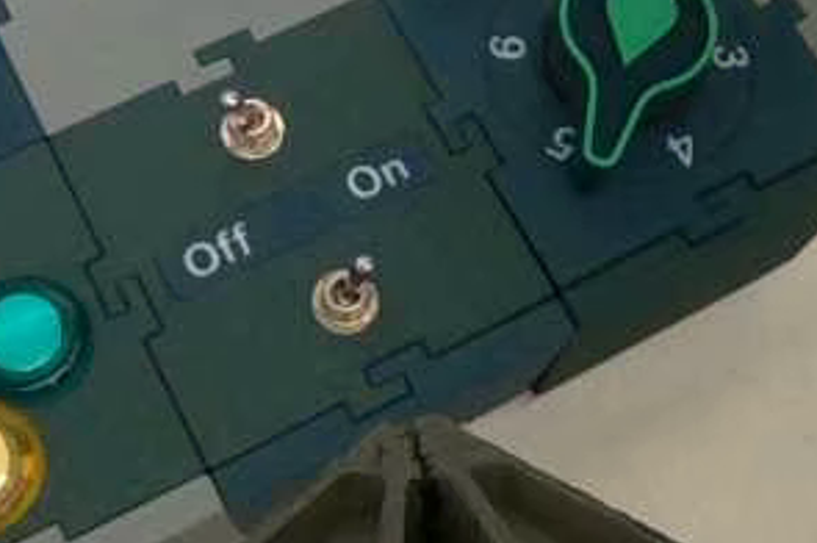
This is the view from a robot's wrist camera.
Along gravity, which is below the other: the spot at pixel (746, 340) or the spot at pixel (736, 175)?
spot at pixel (746, 340)
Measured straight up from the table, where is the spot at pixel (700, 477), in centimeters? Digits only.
0.0
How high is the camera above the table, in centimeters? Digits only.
38.0
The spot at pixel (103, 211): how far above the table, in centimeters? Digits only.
8.8
